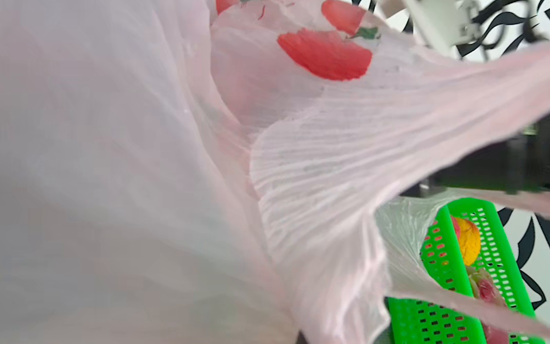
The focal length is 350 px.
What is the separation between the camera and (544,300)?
0.68m

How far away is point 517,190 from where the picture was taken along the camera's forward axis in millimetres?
149

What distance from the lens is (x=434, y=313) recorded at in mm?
321

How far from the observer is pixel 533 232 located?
28.34 inches

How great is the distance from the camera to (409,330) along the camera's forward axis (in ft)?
1.11

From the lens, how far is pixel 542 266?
693mm

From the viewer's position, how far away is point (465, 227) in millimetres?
456

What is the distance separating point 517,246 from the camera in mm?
737
